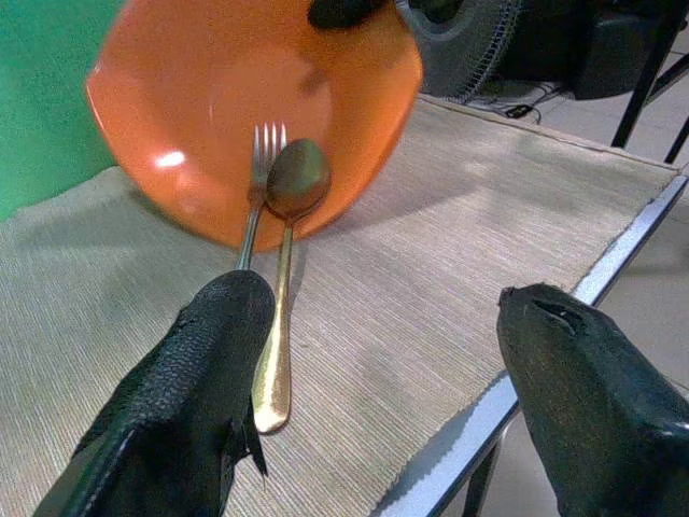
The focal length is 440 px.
Prompt: Does the gold-handled spoon @ 282,282 or the point at 314,89 sit farther from the camera? Answer in JSON.
Response: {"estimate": "point at 314,89"}

Prompt: What's the camera depth reading for the point at 468,363 in cm? Answer in JSON.
Response: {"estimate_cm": 21.1}

Prompt: Depth to the point at 454,306, please. Use cm. Answer in JSON.
Response: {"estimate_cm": 23.4}

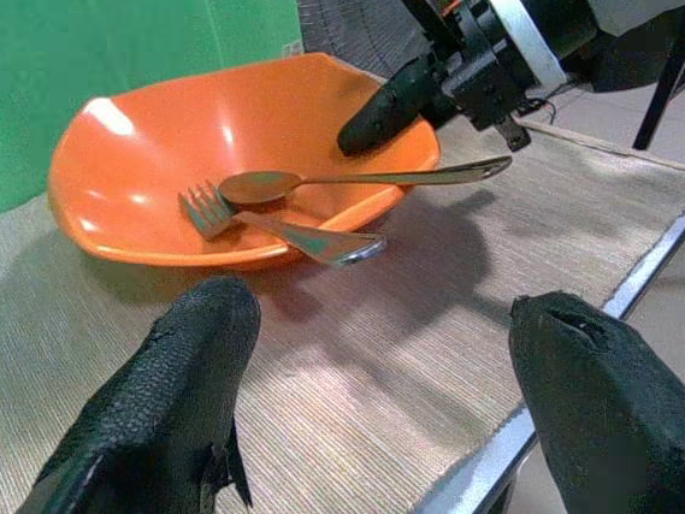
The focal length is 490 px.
Prompt: Does the point at 391,397 or the spoon @ 349,181 sit farther from the camera? Answer in JSON.
Response: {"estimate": "spoon @ 349,181"}

Prompt: What's the camera depth reading for the point at 331,319 in cm? Answer in JSON.
Response: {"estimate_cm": 24.7}

Prompt: Depth to the point at 263,501, please. Use cm. Answer in JSON.
Response: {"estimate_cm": 18.8}

